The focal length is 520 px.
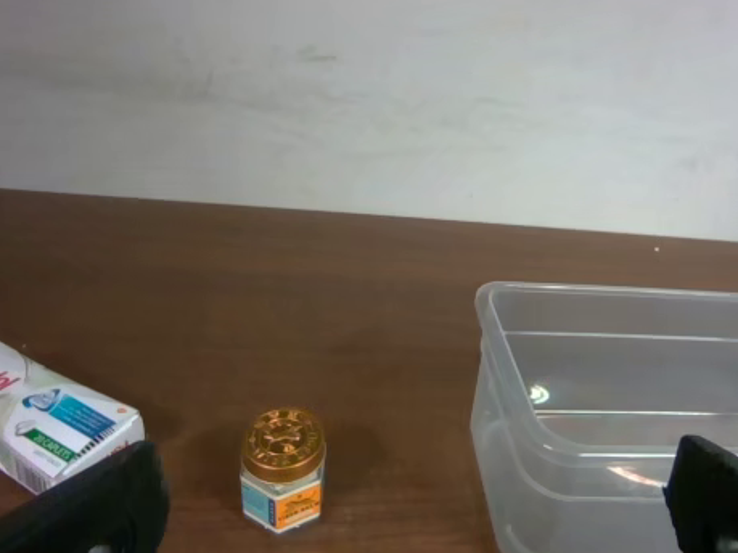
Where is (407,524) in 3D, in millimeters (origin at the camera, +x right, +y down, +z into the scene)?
(21, 132, 274)

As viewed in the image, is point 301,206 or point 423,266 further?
point 301,206

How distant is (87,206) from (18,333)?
235 millimetres

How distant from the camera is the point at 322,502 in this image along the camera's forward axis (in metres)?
0.284

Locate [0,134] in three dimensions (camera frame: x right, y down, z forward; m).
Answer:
(-0.386, -0.150, 0.592)

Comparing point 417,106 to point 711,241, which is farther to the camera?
point 711,241

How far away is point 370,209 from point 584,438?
0.379 metres

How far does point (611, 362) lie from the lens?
329 mm

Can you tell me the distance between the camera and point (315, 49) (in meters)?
0.549

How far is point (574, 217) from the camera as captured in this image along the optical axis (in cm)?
63.4

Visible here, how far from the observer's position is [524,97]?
1.861ft

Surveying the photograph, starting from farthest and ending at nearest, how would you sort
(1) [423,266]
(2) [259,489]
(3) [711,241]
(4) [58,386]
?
1. (3) [711,241]
2. (1) [423,266]
3. (4) [58,386]
4. (2) [259,489]

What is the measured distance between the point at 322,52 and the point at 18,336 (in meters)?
0.374

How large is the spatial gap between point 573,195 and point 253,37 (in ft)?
1.314

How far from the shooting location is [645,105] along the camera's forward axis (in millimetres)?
569

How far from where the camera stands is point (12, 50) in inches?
21.78

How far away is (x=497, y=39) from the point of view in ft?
1.772

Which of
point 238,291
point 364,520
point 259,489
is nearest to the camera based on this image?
point 259,489

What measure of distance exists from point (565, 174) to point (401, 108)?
0.211m

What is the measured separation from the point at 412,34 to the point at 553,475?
0.470m

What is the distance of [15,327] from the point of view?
40.5 centimetres

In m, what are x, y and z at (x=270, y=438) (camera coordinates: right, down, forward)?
(-0.046, 0.077, 0.254)

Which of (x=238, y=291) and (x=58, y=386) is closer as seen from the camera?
(x=58, y=386)
